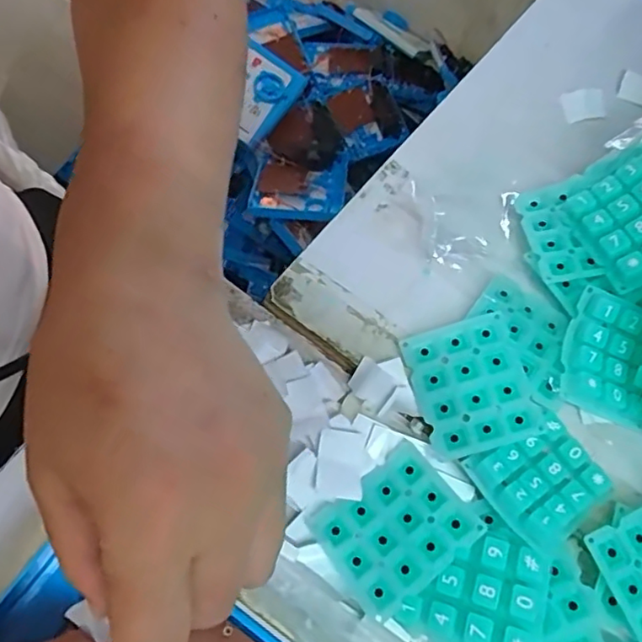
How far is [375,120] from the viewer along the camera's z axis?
0.954 metres

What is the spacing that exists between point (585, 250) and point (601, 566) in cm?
14.6

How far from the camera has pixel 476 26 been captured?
1.028 meters

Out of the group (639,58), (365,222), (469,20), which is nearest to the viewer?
(365,222)

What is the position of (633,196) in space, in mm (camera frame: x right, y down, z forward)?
(152, -60, 282)

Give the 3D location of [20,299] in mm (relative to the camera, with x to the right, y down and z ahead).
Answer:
(-169, -12, 326)

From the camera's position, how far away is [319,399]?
0.918 ft

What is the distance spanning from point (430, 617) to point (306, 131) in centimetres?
81.4

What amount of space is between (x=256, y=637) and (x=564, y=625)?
0.122 meters

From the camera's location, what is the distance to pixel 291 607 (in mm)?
222

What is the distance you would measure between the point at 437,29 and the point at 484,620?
1086 mm

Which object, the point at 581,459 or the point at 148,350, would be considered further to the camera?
the point at 581,459

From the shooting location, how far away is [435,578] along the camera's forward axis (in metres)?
0.238

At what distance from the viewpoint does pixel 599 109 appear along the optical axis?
0.364 metres

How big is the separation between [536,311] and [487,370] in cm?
4.7

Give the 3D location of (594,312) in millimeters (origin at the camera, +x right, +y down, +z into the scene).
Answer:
(129, -4, 275)

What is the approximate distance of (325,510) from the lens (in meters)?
0.257

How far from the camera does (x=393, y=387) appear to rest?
0.272 metres

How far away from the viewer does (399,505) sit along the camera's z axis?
25.3 cm

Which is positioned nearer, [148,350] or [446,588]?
[148,350]

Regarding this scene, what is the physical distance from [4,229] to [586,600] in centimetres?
35.5

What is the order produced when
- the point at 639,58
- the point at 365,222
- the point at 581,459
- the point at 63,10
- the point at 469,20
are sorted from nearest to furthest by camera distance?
the point at 581,459
the point at 365,222
the point at 639,58
the point at 63,10
the point at 469,20

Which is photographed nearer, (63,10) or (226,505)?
(226,505)
